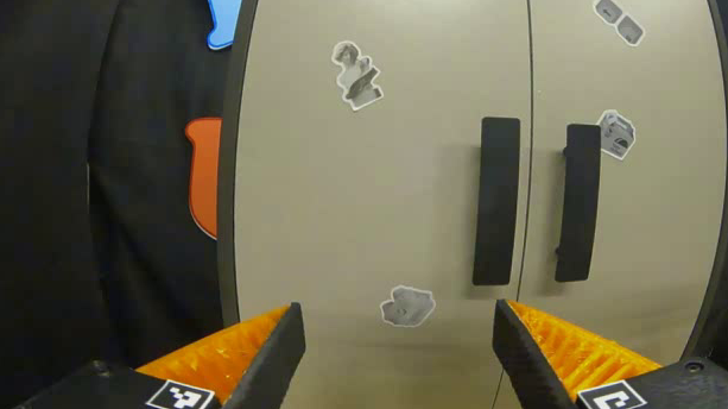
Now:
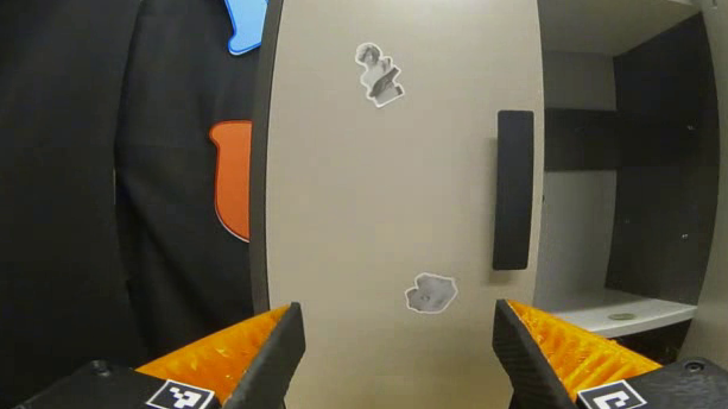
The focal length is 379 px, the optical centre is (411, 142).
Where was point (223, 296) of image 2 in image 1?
[195, 297]
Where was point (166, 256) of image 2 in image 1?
[140, 255]
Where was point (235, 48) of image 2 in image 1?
[214, 42]
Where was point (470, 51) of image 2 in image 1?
[455, 53]
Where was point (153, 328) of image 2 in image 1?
[128, 329]
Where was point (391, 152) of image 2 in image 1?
[367, 158]
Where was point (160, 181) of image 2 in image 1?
[135, 178]
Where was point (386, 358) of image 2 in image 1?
[360, 371]
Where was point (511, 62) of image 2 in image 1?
[497, 65]
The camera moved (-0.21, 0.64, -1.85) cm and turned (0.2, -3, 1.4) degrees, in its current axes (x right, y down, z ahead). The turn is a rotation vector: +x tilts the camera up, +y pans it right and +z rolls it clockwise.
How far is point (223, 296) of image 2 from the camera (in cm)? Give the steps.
In image 1: (195, 297)
Lens distortion: too large to triangulate
Depth by eye ≈ 71.6 cm
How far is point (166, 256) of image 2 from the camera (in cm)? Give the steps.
In image 1: (140, 255)
Lens distortion: too large to triangulate
Depth by eye ≈ 71.4 cm
